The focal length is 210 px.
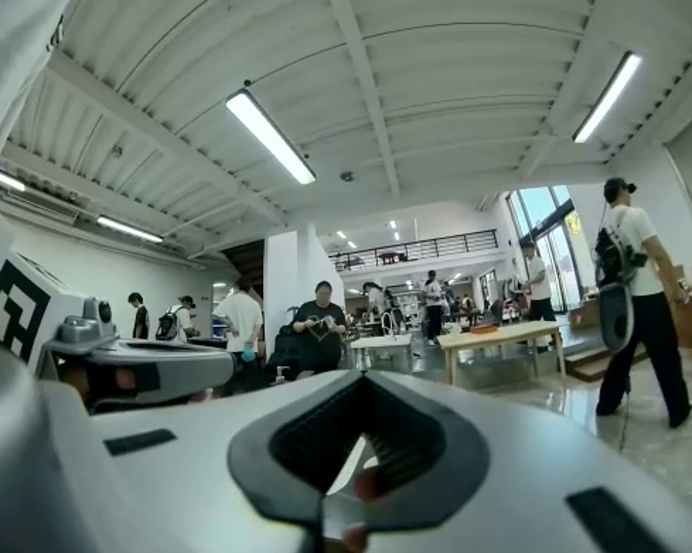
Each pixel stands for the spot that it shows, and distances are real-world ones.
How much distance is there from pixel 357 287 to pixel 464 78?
3.256 meters

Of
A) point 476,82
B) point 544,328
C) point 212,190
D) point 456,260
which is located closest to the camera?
point 476,82

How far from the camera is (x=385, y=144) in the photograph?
1725mm

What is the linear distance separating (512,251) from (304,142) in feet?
12.113

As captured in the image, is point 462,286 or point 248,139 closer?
point 248,139

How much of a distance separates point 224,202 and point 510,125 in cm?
345.5

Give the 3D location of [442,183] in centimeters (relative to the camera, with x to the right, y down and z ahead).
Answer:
(122.2, -120.0, 243.3)

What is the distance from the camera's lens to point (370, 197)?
106.60 inches

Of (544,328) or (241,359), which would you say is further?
(241,359)

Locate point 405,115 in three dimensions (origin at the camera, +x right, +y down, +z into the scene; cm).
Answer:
(48.6, -137.7, 150.6)

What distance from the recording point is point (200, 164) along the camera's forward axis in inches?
69.12

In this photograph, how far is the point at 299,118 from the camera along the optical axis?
150.3cm

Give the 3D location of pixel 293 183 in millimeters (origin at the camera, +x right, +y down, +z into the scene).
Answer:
(-616, -1072, 2325)

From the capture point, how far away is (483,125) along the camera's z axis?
1527mm

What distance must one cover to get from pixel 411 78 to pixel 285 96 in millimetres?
947

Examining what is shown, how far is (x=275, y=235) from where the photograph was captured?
3.175 metres

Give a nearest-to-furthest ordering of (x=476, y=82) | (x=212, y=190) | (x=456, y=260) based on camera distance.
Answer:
(x=476, y=82) → (x=212, y=190) → (x=456, y=260)

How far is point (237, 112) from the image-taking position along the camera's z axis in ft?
3.748

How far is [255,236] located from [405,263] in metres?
2.545

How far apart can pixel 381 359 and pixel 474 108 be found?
8.812ft

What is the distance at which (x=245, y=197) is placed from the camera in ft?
7.733

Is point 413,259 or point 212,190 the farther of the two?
point 413,259

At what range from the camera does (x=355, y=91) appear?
4.229 ft
